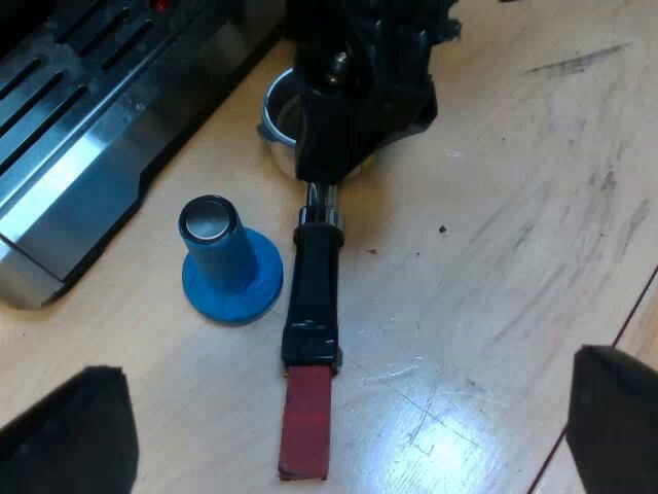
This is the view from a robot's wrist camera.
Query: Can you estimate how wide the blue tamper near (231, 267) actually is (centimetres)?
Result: 4.7 centimetres.
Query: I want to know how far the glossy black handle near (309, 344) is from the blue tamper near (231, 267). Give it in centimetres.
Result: 4.9 centimetres.
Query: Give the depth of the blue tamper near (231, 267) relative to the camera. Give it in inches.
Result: 10.9 inches.
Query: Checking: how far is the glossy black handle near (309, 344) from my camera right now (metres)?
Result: 0.281 metres.
